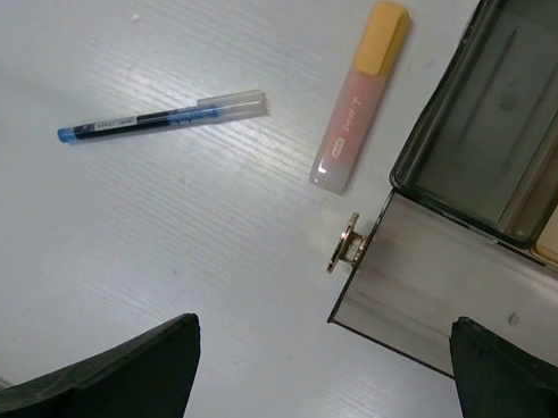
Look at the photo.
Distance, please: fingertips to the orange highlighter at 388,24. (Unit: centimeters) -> The fingertips are 20.1 centimeters from the orange highlighter at 388,24.
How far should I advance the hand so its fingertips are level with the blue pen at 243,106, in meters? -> 0.186 meters from the fingertips.
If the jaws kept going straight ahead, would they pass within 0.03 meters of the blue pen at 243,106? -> no
